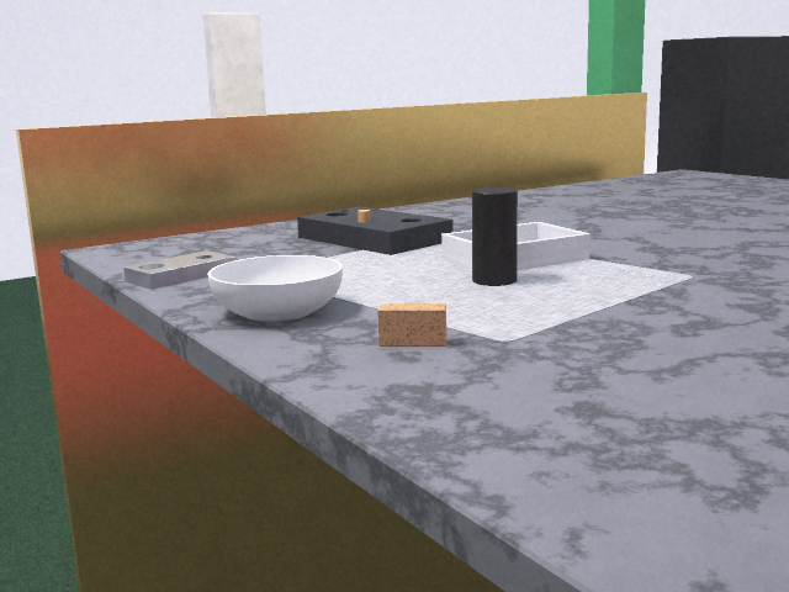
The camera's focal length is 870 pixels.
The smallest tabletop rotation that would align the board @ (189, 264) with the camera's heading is 45°.
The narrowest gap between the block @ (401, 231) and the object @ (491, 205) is 149 millimeters.
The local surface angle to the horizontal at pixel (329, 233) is 90°.
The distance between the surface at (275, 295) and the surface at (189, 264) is 224 millimeters.
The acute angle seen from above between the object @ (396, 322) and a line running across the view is 5°.
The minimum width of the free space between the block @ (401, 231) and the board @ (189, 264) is 160 millimeters.
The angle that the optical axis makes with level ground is 15°.
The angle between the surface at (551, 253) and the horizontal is 90°.
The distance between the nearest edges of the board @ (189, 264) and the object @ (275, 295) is 110 millimeters.
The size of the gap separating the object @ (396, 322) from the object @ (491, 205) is 172 millimeters.
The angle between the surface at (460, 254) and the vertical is 0°.
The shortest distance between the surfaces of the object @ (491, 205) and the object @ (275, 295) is 140 millimeters.
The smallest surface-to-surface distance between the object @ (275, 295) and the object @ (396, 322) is 72 millimeters.
